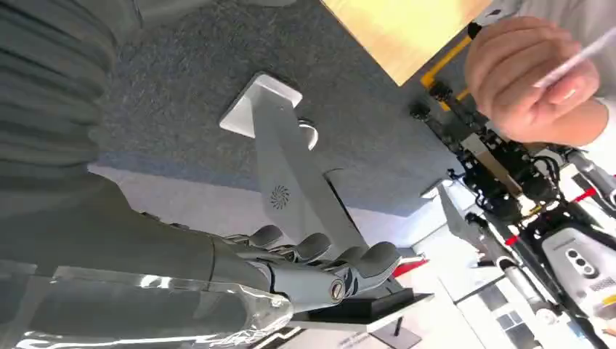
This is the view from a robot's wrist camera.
Depth of pixel (322, 222) from the viewer?
Answer:
1.02 meters
How far is pixel (369, 185) located from pixel (591, 238)?
Answer:
1.50 meters
At what distance from the camera does pixel (369, 185) appear?
Answer:
2.67 meters
Next: pixel (407, 123) or pixel (591, 238), which is closer to the camera?
Answer:
Pixel (591, 238)
